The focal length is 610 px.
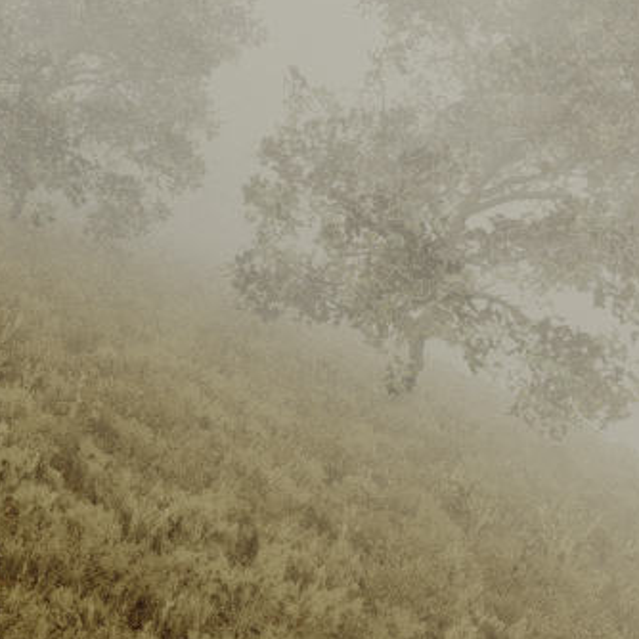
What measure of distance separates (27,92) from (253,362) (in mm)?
11267

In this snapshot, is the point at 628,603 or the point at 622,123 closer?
the point at 628,603

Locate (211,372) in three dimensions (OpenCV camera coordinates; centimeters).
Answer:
(-184, 86, 997)

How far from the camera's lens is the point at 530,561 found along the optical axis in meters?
6.78

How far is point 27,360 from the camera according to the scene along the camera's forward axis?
6.56 metres

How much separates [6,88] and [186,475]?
15719 millimetres

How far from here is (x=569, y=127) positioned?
12.1 meters

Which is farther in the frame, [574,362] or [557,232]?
[574,362]

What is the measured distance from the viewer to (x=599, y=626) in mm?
6725

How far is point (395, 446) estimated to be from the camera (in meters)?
10.7

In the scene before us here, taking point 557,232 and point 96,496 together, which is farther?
point 557,232

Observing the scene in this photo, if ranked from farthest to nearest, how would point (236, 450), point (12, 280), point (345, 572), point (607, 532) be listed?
point (12, 280) → point (607, 532) → point (236, 450) → point (345, 572)

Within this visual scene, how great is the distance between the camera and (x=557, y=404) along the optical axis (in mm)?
13816

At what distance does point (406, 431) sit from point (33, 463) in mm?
8713

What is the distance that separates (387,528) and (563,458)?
1113 cm

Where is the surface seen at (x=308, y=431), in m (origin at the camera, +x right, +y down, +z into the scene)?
(-0.23, 1.65, 9.24)

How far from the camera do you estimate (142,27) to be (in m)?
16.4

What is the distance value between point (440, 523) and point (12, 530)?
5.07 m

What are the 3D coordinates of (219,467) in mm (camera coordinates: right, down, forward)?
(-1098, 1555, 6422)

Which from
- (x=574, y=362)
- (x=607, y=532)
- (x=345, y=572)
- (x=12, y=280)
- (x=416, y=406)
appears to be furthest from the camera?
(x=416, y=406)

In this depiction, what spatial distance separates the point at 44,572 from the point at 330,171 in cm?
1144

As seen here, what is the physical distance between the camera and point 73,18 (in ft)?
66.6

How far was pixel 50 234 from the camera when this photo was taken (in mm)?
20530
